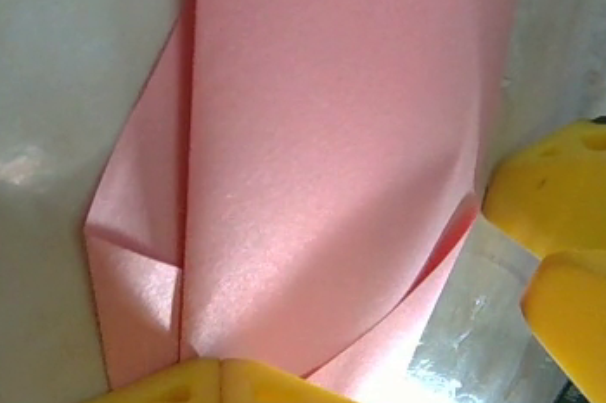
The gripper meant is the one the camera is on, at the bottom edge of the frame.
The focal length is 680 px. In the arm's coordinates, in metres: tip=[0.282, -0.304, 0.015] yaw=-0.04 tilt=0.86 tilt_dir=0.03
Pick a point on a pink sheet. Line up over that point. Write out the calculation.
Pink sheet: pixel (283, 211)
Going straight down, the gripper lands at: (208, 384)
Offset right in the picture ≈ 0.014 m
Offset up in the picture ≈ 0.023 m
Picture right, in the arm's axes = (cos(yaw), sin(yaw)) = (cos(-0.04), sin(-0.04)) = (0.999, -0.040)
Picture up, in the arm's axes = (-sin(yaw), cos(yaw)) = (0.040, 0.999)
Move = offset right * picture right + offset up * picture up = 0.014 * (0.999, -0.040) + 0.023 * (0.040, 0.999) = (0.015, 0.022) m
Goal = tip + move = (0.282, -0.304) + (0.015, 0.022) = (0.297, -0.282) m
Length of the move = sqrt(0.015^2 + 0.022^2) = 0.027 m
Lined up already (within 0.02 m)? 0.027 >= 0.02, so no
